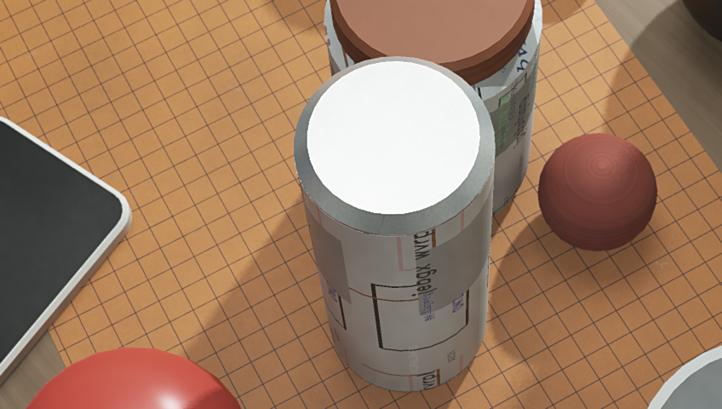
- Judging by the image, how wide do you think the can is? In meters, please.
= 0.051
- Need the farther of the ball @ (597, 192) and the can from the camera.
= ball
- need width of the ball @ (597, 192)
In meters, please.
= 0.039
